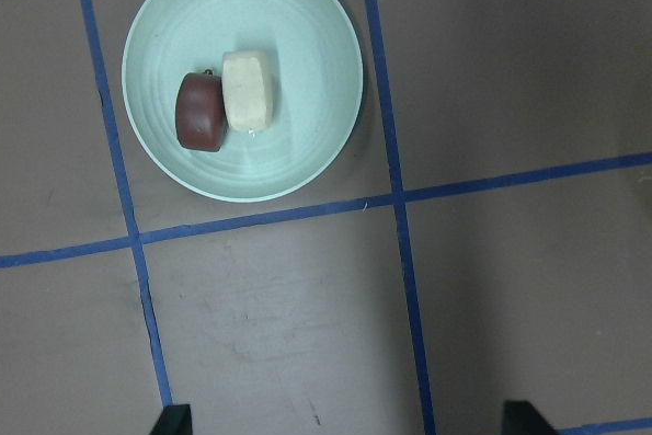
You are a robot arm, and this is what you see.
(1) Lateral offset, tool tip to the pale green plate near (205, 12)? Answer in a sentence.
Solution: Relative to the jaws, the side-to-side position of the pale green plate is 9.7 centimetres left.
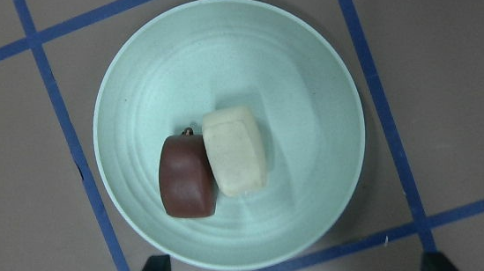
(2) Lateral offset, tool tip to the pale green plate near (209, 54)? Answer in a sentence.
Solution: Relative to the jaws, the side-to-side position of the pale green plate is 5.3 centimetres left.
